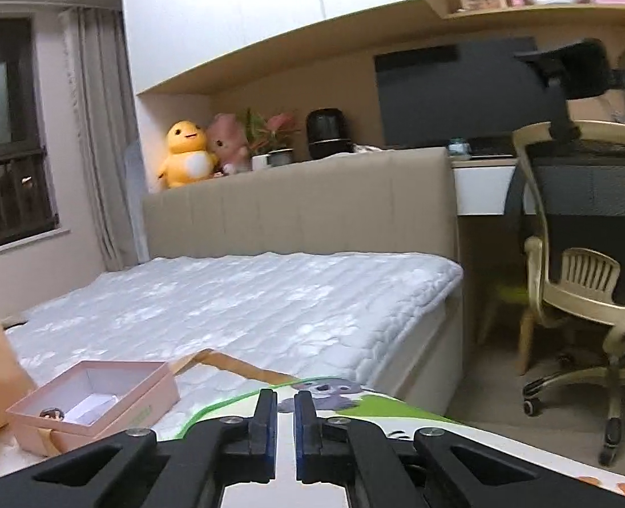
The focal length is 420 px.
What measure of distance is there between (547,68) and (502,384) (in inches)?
42.23

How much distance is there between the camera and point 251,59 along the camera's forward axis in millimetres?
1788

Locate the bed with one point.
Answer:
[255,308]

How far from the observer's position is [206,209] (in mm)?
1791

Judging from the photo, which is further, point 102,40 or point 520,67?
point 102,40

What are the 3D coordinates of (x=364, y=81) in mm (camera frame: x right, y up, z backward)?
(242, 788, -1842)

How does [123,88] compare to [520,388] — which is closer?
[520,388]

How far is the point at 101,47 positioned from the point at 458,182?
8.203 ft

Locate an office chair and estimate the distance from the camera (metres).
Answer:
(604, 279), 0.926 metres

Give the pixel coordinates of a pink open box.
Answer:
(96, 411)

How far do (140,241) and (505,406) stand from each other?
2170mm

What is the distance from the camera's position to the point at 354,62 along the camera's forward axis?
184.0 cm

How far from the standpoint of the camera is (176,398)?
601mm

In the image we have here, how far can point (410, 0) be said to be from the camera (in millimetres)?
1264

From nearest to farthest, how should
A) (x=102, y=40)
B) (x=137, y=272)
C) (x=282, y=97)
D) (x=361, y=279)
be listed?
(x=361, y=279) → (x=137, y=272) → (x=282, y=97) → (x=102, y=40)

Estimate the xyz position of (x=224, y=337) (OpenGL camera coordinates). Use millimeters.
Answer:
(-179, -168, -846)

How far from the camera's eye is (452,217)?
4.377 feet

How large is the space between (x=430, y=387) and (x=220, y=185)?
1.15 meters

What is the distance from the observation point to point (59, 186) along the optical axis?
7.792ft

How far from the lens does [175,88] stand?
79.06 inches
